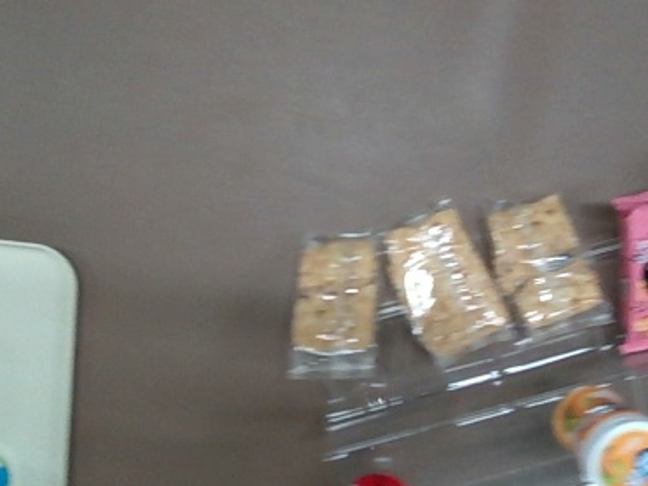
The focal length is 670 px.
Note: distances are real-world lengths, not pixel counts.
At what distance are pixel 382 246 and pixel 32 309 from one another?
0.296m

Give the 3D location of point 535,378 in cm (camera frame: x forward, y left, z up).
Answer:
(54.9, -17.8, -11.4)

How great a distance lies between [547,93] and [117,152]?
350mm

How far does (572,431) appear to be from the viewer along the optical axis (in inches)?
16.82

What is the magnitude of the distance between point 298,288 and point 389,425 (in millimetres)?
140

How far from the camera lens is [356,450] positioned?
0.561 metres

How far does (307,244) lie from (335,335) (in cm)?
8.9

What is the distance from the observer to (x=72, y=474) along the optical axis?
22.76 inches

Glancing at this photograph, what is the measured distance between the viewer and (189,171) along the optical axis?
1.829 ft

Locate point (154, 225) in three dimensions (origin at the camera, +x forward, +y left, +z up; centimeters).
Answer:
(56.2, 13.8, 1.3)

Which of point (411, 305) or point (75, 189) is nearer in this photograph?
point (411, 305)

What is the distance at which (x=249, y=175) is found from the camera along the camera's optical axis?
0.555m

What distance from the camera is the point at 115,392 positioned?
1.876 feet

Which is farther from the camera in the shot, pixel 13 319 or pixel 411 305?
pixel 13 319

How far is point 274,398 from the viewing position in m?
0.564

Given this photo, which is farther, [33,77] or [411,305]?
[33,77]

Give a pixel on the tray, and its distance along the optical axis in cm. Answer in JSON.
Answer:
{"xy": [0, 337], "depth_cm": 57.3}

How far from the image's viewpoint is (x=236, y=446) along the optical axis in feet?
1.863
